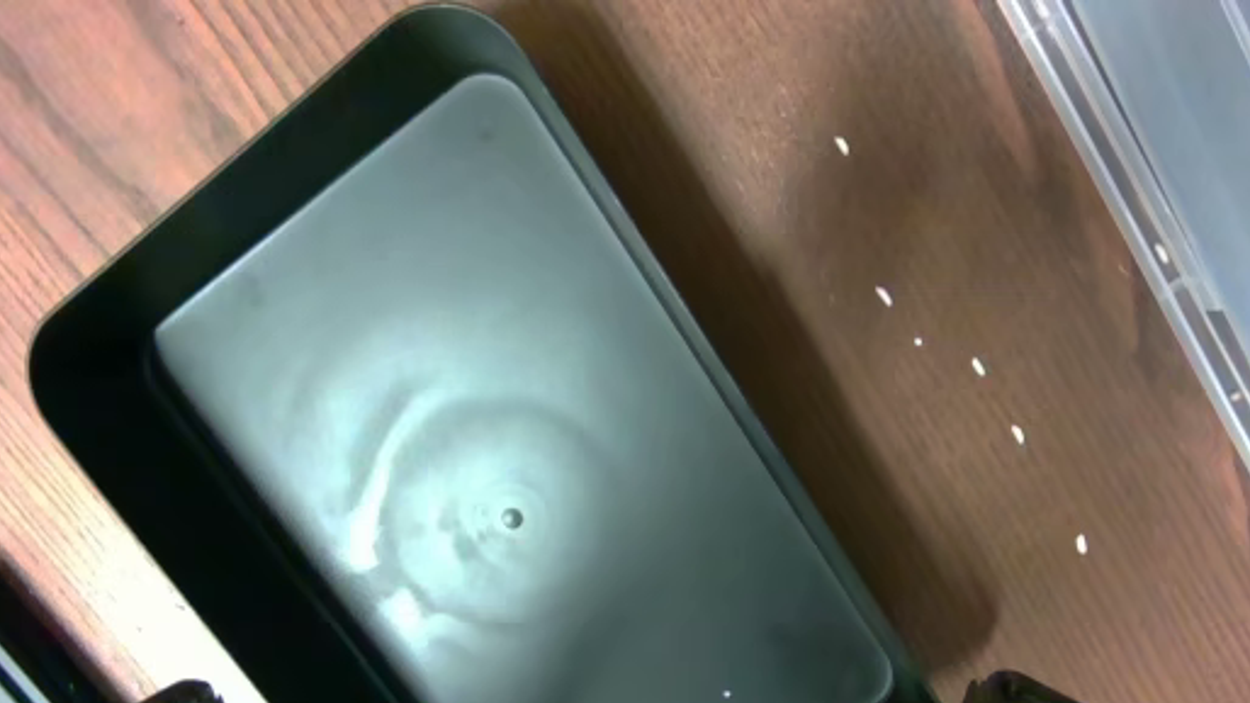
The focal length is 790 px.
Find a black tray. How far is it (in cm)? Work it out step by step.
Location: (392, 402)
Edge pixels: (248, 673), (724, 369)
Size in the image = sqrt((724 - 248)^2 + (673 - 369)^2) = 565 px
Physical size ≈ 18.7 cm
Distance = focal length * physical size / size in the image = 790 * 18.7 / 565 = 26.1 cm
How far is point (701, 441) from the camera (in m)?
0.258
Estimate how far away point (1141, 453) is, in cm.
24.4
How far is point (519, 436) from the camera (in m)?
0.267
